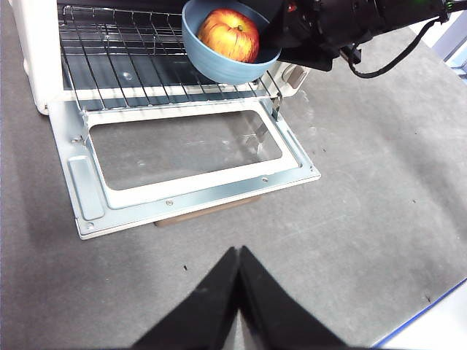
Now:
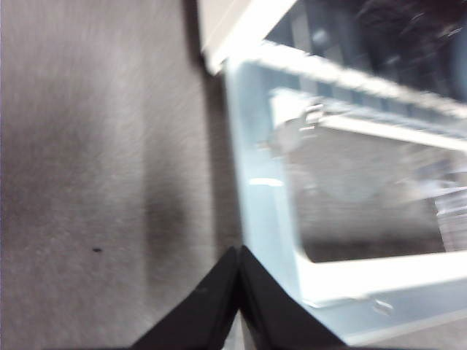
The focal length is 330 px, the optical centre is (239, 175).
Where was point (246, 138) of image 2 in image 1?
[64, 139]
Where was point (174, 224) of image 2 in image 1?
[41, 199]
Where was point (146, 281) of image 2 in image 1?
[27, 228]
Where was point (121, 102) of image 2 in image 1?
out of view
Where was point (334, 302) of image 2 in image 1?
[132, 205]
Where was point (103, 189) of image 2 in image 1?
out of view
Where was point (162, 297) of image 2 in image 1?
[38, 234]
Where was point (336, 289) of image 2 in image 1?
[133, 199]
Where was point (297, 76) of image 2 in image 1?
[100, 101]
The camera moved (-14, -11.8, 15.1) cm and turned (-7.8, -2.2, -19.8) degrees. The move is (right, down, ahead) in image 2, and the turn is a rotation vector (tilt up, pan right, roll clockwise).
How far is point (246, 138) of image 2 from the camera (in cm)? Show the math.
Same point in image 1: (64, 139)
Lens distortion: small
With the camera's turn undone = (64, 139) rotated by (7.8, 2.2, 19.8) degrees = (104, 38)
Disparity in x = 104 − 246 = -142 px
Pixels from centre = 104 − 239 = -135 px
Depth = (focal length × move right − pixels from centre × move ahead) ÷ disparity = (330 × (-14) − (-135) × 15.1) ÷ (-142) = (-4620 − (-2038.5)) ÷ (-142) = -2581.5 ÷ (-142) = 18.2 cm
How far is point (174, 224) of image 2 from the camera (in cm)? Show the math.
Same point in image 1: (41, 199)
Lens distortion: small
With the camera's turn undone = (41, 199) rotated by (7.8, 2.2, 19.8) degrees = (66, 89)
Disparity in y = 89 − 224 = -135 px
Pixels from centre = 89 − 175 = -86 px
Depth = (focal length × move down − pixels from centre × move ahead) ÷ disparity = (330 × (-11.8) − (-86) × 15.1) ÷ (-135) = (-3894 − (-1298.6)) ÷ (-135) = -2595.4 ÷ (-135) = 19.2 cm
